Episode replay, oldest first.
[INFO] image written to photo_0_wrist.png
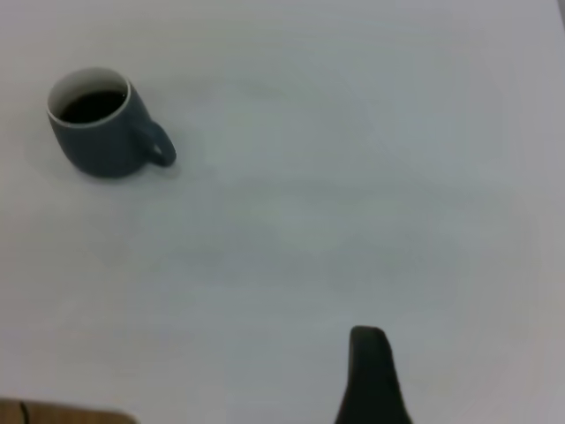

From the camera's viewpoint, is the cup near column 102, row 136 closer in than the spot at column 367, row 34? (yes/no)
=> Yes.
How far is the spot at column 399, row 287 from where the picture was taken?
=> 50.6 centimeters.
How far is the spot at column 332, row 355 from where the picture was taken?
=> 47.3 centimeters.
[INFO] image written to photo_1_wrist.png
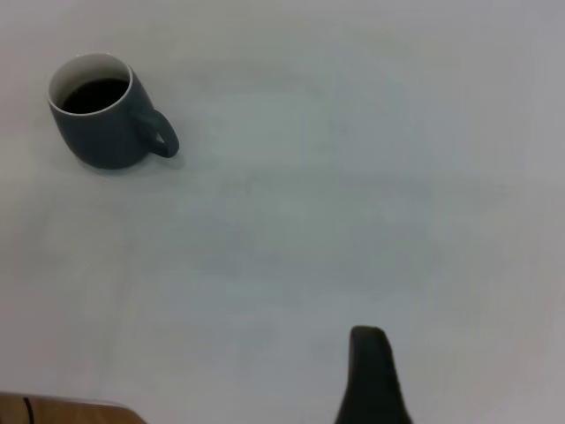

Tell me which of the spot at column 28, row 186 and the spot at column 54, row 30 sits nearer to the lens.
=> The spot at column 28, row 186.
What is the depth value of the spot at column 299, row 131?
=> 58.6 centimeters.
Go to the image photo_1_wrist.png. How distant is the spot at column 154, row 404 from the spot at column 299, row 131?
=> 31.1 centimeters.
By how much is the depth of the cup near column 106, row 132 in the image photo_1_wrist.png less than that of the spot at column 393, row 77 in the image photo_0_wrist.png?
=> 13.2 centimeters.
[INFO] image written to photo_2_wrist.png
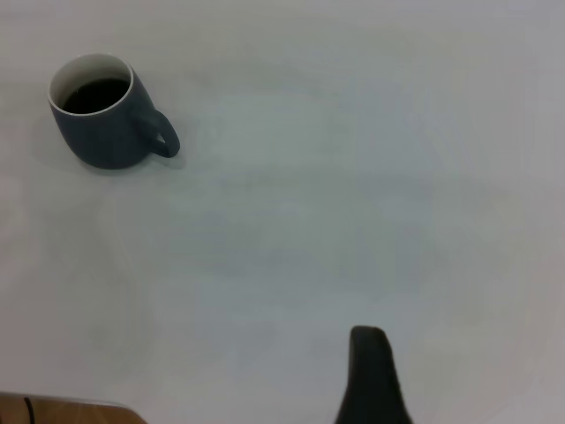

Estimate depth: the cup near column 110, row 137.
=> 51.8 centimeters.
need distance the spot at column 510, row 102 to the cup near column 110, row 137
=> 43.1 centimeters.
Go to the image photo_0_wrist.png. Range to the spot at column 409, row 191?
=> 56.1 centimeters.
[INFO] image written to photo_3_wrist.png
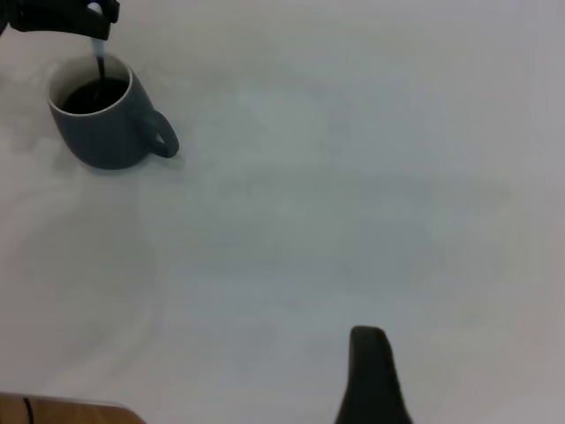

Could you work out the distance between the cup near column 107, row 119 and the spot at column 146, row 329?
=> 19.5 centimeters.
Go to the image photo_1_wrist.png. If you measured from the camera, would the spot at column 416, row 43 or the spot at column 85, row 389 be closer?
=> The spot at column 85, row 389.
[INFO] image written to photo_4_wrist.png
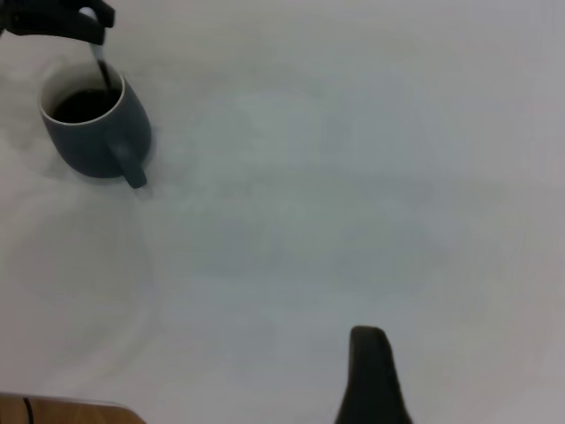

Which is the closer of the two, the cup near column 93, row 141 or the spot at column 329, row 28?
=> The cup near column 93, row 141.
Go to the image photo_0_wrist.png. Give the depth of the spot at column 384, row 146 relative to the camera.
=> 59.2 centimeters.
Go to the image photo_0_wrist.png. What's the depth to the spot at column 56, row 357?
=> 47.3 centimeters.
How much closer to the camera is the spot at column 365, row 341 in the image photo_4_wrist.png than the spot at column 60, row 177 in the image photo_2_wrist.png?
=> 44.3 centimeters.
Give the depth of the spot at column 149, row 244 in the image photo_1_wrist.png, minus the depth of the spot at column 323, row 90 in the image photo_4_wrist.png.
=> -9.4 centimeters.
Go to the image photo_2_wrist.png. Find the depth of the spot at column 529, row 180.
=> 55.3 centimeters.
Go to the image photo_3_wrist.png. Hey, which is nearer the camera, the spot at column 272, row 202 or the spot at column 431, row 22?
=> The spot at column 272, row 202.
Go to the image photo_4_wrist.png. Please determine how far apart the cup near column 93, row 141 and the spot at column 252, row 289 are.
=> 20.8 centimeters.
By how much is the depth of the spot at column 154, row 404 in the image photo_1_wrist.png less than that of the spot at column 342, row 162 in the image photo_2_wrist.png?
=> 11.7 centimeters.
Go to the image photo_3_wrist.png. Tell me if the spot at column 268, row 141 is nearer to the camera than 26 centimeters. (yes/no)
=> No.
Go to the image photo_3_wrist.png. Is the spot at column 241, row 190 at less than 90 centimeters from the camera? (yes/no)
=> Yes.
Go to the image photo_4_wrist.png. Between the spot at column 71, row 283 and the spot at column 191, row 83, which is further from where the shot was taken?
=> The spot at column 191, row 83.
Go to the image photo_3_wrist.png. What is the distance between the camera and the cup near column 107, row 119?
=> 50.0 centimeters.
